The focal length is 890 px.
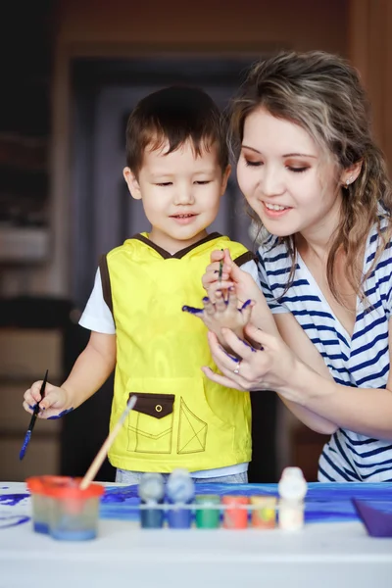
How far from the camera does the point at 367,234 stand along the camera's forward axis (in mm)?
1667

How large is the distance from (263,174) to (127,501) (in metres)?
0.59

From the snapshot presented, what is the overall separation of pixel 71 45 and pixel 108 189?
796 millimetres

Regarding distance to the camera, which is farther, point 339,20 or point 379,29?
point 339,20

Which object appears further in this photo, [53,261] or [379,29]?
[53,261]

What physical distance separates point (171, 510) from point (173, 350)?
495 millimetres

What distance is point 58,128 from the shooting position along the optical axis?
4.85 meters

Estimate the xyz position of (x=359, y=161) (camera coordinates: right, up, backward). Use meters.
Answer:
(0.30, 0.24, -1.61)

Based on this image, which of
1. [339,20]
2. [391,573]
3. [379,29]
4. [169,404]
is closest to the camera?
[391,573]

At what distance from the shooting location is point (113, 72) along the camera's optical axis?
4.79 m

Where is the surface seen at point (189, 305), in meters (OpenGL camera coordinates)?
(-0.01, -0.02, -1.63)

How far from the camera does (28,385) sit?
173 inches

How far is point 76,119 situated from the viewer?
4.87m

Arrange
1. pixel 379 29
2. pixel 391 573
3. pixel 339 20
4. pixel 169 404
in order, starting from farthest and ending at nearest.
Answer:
pixel 339 20, pixel 379 29, pixel 169 404, pixel 391 573

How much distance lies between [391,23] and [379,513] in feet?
9.76

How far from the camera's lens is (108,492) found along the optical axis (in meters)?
1.35

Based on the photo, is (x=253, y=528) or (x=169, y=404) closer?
(x=253, y=528)

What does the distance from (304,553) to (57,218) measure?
402 centimetres

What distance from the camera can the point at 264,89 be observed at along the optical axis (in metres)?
1.54

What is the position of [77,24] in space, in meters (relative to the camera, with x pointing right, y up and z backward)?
(-0.64, 1.45, -4.78)

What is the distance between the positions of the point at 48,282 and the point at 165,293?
342cm

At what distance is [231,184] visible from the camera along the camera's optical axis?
4898 mm

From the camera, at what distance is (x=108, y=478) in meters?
3.69
